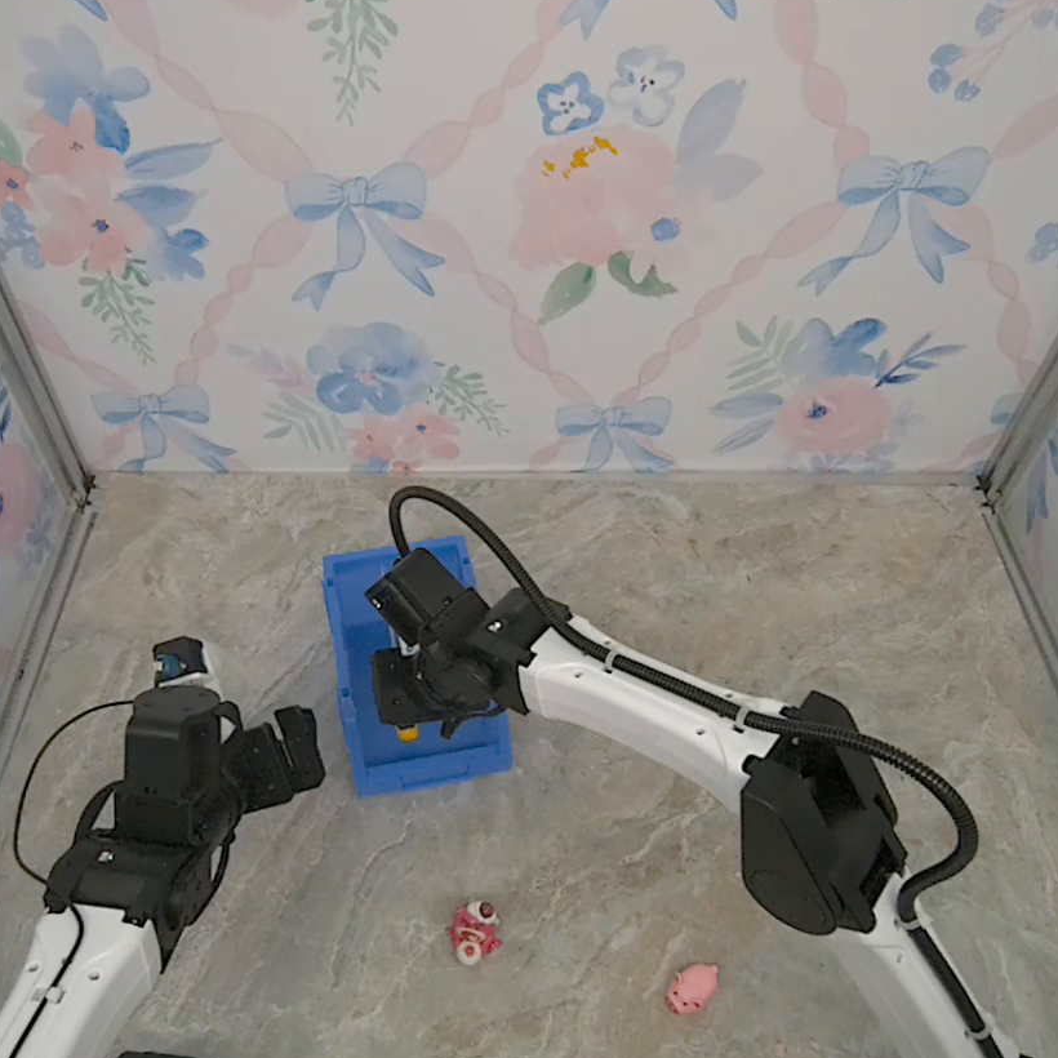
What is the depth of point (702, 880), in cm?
90.6
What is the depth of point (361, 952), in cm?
86.2
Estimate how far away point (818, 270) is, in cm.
103.6
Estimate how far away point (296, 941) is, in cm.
87.0
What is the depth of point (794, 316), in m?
1.085
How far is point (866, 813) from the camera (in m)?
0.600
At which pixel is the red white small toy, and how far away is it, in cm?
(474, 933), 82.9 cm
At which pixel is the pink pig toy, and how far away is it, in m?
(692, 988), 0.823 m
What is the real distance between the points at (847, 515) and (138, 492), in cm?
88.8
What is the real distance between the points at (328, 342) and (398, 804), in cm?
52.8
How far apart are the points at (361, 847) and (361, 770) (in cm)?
8.1
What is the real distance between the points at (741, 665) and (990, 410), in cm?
47.3
